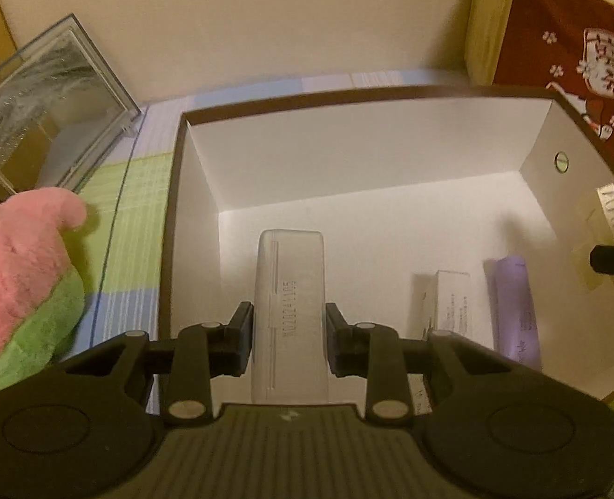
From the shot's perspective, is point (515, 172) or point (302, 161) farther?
point (515, 172)

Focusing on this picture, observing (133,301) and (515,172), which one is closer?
(133,301)

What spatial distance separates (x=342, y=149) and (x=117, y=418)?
10.31 inches

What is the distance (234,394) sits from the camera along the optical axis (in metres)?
0.232

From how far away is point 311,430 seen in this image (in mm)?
58

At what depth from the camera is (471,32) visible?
0.384 meters

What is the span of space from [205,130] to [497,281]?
10.42 inches

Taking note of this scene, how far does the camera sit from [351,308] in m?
0.273

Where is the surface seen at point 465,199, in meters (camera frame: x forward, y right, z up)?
(0.325, 0.162, 0.048)

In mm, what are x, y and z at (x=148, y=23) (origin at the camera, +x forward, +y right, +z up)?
(333, -197, 281)

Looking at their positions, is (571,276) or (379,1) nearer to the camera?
(571,276)

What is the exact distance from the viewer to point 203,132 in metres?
0.240

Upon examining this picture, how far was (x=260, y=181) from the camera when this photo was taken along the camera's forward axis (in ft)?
0.973

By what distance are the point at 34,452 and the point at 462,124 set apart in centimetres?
33.2

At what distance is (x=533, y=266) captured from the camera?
28.3 cm

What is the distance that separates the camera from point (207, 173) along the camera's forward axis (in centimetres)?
27.7

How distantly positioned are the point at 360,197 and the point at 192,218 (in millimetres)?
168
